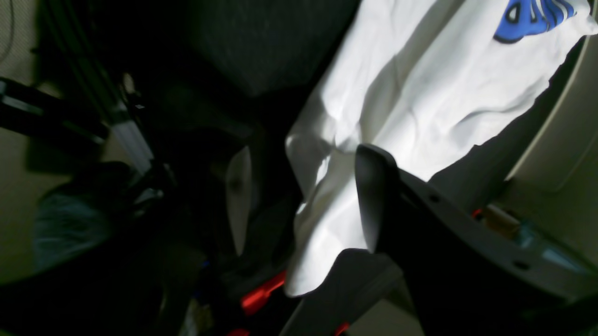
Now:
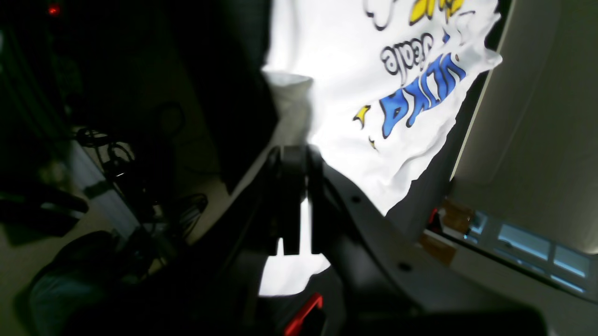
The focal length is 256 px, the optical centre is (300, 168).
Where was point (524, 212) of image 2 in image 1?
[594, 235]
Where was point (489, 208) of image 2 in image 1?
[545, 223]
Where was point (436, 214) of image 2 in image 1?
[479, 215]
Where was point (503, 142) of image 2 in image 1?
[591, 143]
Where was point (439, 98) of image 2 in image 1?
[541, 25]
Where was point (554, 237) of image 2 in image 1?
out of view
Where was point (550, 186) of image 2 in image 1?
out of view
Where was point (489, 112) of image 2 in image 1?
[581, 101]
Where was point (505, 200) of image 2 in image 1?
[573, 216]
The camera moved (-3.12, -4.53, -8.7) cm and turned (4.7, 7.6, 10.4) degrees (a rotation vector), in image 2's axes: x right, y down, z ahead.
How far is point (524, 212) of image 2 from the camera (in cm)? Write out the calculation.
Same point in image 1: (594, 235)
Lens distortion: too large to triangulate
Depth by eye ~ 80.7 cm
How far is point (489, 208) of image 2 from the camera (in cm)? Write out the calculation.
Same point in image 1: (545, 223)
Lens distortion: small
Corrected for the turn = (545, 223) rotated by (-4.7, -7.6, -10.4) degrees = (496, 200)
Parallax in y = 200 - 208 = -8 px, too small to triangulate
Depth by eye ~ 87.5 cm
